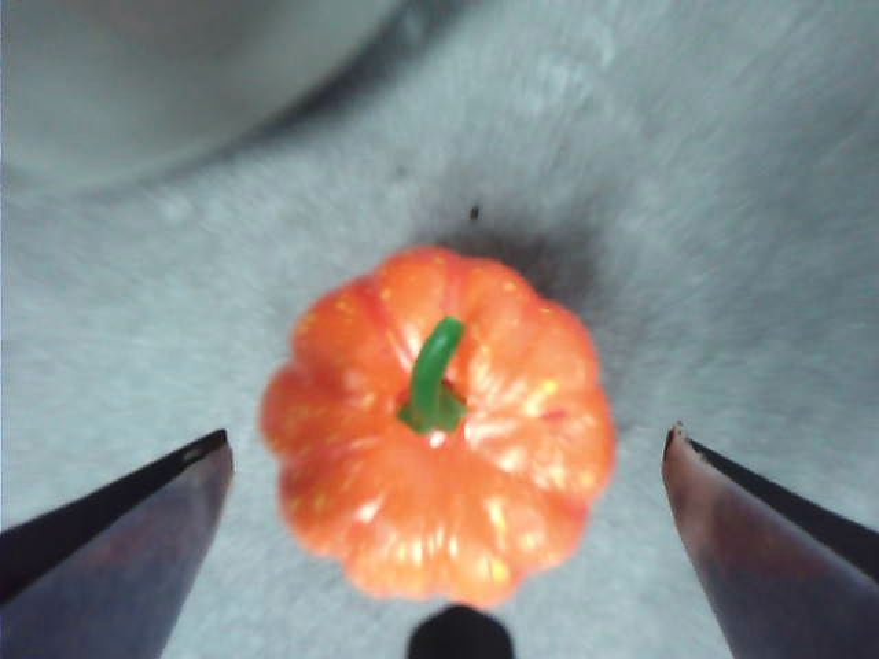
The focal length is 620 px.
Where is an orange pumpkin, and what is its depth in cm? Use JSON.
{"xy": [437, 426], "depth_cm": 12.5}
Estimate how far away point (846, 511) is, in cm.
17.9
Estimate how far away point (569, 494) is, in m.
0.129
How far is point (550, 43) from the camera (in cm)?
17.9
